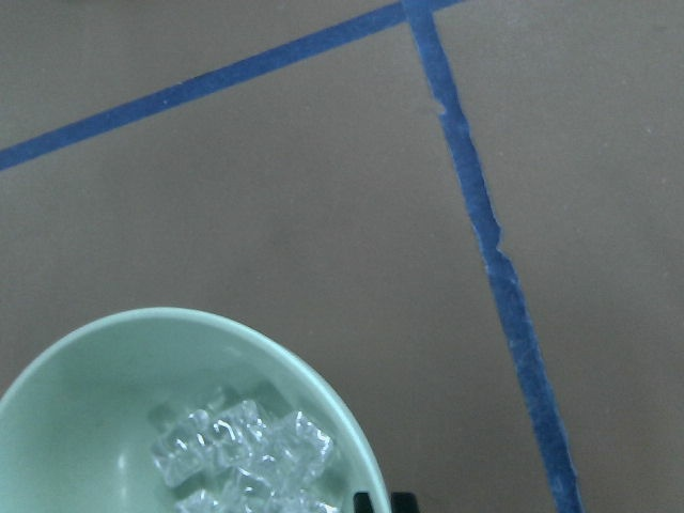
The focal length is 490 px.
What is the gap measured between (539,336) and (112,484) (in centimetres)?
16.4

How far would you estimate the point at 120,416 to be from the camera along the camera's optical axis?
0.589 ft

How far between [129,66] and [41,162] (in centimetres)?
6.1

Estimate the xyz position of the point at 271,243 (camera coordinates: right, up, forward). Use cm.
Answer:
(-2.9, 0.5, 19.9)

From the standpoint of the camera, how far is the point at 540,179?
0.180m

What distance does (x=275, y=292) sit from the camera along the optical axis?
7.70 inches

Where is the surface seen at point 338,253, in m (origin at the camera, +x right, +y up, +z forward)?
(-0.002, 0.000, 0.192)

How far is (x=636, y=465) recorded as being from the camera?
16.2 cm

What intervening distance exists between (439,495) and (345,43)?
0.582 ft

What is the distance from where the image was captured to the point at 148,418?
182 mm

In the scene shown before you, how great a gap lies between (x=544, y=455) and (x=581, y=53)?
14.5 centimetres

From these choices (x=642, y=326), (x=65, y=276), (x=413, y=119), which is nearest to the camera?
(x=642, y=326)

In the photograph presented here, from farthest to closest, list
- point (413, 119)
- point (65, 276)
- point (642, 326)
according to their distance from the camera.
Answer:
point (65, 276) → point (413, 119) → point (642, 326)

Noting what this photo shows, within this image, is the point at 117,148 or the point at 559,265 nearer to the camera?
the point at 559,265

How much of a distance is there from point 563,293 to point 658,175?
0.173 ft

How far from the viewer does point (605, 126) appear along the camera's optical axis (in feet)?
0.584

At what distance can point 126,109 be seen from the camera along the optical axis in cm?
22.2

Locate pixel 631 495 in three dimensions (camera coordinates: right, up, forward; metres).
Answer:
(0.094, -0.079, 0.161)

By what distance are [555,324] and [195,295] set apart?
138 mm

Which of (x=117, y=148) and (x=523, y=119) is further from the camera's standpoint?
(x=117, y=148)

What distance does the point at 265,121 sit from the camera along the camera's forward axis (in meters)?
0.206

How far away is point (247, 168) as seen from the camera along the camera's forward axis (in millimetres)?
205

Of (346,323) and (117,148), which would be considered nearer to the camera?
(346,323)
